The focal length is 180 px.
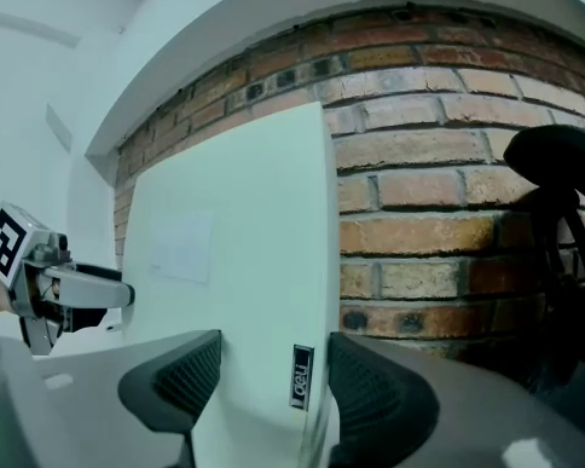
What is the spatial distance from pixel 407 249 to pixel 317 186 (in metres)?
0.188

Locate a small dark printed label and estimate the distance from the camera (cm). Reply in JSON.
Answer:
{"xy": [300, 376], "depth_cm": 7.4}

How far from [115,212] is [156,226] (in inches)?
29.77

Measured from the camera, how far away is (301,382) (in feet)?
0.241

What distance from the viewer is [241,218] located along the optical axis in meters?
0.100

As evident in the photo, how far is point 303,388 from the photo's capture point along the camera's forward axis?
72mm

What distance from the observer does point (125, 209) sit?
51.0cm

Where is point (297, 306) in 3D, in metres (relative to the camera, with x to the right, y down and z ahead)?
(0.003, 0.035, 0.083)

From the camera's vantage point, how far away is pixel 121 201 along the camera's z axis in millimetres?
528

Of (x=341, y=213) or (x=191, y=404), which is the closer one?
(x=191, y=404)

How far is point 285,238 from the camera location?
0.302ft

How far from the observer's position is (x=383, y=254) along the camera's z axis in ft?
0.746

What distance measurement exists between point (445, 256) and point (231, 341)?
0.256 meters

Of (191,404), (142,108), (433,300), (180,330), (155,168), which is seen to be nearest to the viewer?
(191,404)

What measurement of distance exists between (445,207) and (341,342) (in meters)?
0.229

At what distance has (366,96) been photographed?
0.764ft

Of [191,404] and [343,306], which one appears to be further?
[343,306]

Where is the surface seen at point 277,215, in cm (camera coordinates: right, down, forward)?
(-0.8, -1.0, 9.5)
